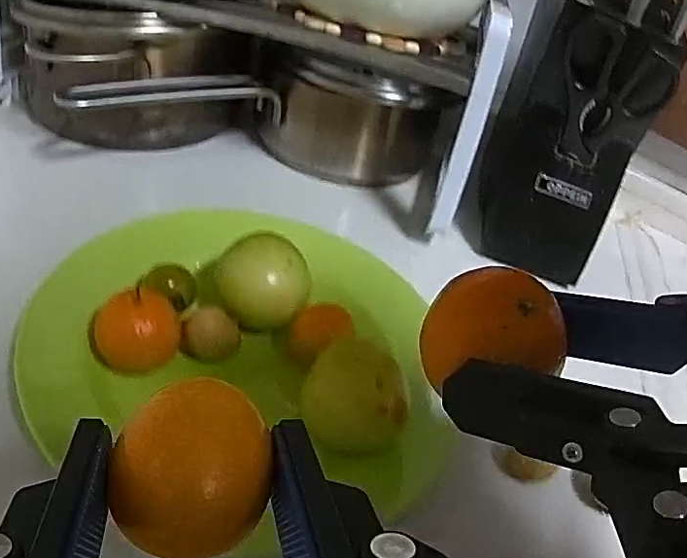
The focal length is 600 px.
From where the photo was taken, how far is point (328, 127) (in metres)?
0.433

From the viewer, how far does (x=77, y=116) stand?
409 millimetres

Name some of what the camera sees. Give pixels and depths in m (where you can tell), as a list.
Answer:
- small fruit (528,463)
- pale green round fruit (263,278): 0.292 m
- green plate (50,364): 0.248 m
- rack (236,14): 0.356 m

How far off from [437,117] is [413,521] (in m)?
0.312

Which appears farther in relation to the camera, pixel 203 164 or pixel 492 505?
pixel 203 164

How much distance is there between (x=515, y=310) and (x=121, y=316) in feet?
0.591

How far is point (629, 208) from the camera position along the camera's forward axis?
560mm

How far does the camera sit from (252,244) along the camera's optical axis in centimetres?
29.7

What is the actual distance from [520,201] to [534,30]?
12.5 cm

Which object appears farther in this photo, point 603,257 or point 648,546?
point 603,257

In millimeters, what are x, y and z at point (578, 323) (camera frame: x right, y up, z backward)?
(71, -13, -168)

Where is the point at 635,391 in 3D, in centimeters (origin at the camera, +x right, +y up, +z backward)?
(20.1, -7.2, -36.5)

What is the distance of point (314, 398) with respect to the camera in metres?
0.249

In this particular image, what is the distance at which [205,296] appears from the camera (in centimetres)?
32.3

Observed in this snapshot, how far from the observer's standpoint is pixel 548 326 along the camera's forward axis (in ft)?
0.490

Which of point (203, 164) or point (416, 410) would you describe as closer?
point (416, 410)

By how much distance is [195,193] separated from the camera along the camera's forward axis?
16.22 inches

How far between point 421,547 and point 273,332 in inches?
9.40
